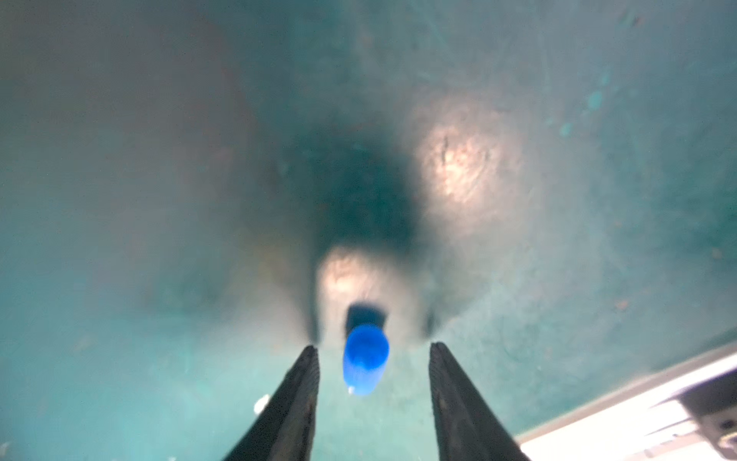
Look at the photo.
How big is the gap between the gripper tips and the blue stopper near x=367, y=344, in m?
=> ~0.008 meters
